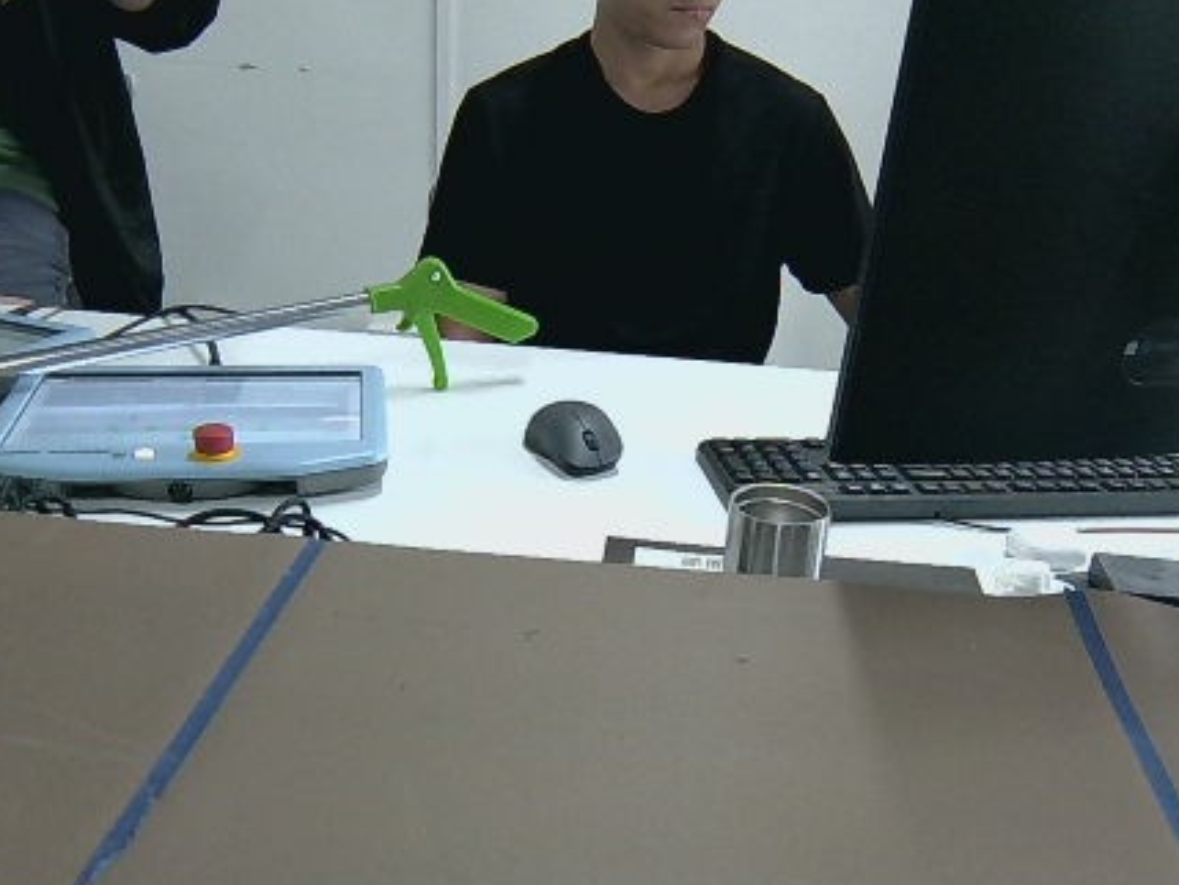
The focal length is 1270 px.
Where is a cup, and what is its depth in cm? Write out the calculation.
Pixel: (776, 523)
Endpoints: (726, 530), (825, 530)
Span in pixels = 825 − 726 = 99 px
Actual span ≈ 5.4 cm
Depth = focal length × actual span ÷ span in pixels = 1270 × 5.4 ÷ 99 = 69.3 cm
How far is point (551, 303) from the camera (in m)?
1.443
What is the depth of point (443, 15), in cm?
231.5
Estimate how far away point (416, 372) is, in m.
1.224
